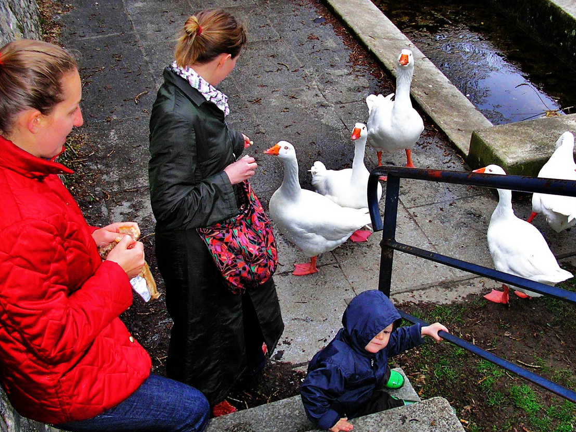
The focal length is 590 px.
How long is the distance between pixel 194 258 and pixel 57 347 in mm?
1038

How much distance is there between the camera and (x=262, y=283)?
2.87 m

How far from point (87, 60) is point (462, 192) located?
4498 millimetres

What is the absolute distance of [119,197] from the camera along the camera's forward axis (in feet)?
16.5

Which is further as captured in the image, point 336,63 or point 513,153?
point 336,63

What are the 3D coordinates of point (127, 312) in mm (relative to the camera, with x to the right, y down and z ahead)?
(-1093, 657, 4075)

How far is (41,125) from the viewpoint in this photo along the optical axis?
5.85 feet

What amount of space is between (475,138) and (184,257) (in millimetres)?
3384

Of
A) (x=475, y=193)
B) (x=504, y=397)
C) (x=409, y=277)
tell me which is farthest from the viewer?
(x=475, y=193)

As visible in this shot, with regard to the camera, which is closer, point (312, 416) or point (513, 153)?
point (312, 416)

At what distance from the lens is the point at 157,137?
8.06 ft

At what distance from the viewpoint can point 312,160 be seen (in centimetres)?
552

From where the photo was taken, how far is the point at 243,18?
25.2 ft

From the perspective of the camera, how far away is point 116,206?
4.94m

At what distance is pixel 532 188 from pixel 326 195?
2767 mm

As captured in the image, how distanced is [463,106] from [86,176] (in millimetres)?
3748

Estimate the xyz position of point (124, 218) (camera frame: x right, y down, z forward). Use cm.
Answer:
(-131, 2, 481)

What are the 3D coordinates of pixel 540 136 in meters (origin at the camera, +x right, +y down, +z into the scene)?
(2.24, -0.70, 5.16)

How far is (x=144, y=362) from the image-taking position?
2.12 meters

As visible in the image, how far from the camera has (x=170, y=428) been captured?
2.22 metres

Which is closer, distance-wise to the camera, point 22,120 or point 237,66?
point 22,120

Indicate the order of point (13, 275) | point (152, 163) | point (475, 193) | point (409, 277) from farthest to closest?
point (475, 193), point (409, 277), point (152, 163), point (13, 275)

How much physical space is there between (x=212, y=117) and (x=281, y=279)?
2.08m
